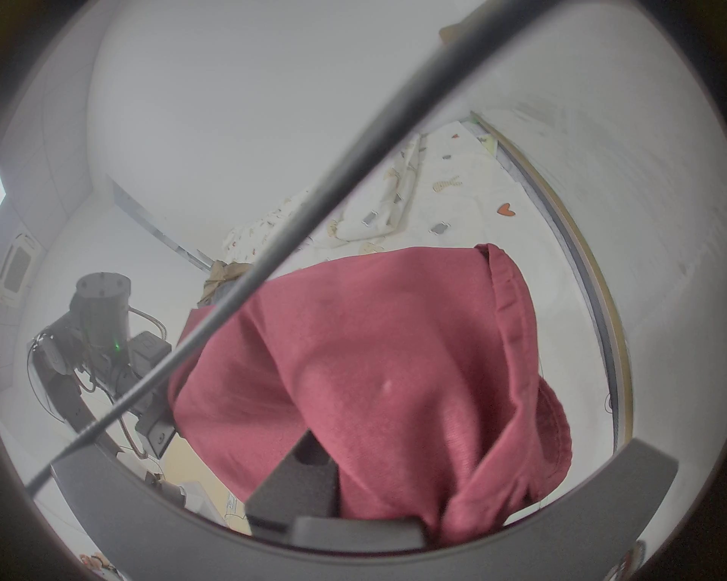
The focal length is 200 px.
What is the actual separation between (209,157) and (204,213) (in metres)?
0.717

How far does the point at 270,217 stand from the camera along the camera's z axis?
3.864 ft

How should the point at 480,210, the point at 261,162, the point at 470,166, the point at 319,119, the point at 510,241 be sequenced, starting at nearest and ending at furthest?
the point at 510,241 < the point at 480,210 < the point at 470,166 < the point at 319,119 < the point at 261,162

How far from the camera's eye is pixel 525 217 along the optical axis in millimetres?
294

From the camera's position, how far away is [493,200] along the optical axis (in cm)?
35.8

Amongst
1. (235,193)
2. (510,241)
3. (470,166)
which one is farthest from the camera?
(235,193)

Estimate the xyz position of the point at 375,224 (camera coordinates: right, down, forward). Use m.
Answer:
(0.031, -0.164, 0.466)

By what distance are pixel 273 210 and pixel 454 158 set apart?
1217mm

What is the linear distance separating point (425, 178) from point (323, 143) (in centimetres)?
67.1

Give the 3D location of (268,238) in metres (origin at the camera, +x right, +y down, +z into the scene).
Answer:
(-0.471, -0.265, 0.906)

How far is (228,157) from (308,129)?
625 millimetres

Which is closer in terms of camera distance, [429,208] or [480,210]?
[480,210]

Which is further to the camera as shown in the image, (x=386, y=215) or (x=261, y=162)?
(x=261, y=162)

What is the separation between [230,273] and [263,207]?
0.657 m

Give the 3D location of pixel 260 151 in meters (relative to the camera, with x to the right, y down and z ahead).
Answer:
(-0.609, -0.832, 0.932)

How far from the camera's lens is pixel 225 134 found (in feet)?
2.729

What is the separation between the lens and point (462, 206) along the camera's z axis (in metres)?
0.399

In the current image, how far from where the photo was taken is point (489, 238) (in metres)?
0.321

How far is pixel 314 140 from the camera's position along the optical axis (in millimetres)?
859

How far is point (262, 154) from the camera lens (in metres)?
0.947

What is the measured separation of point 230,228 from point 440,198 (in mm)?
1902

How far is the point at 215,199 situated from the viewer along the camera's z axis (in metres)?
1.314
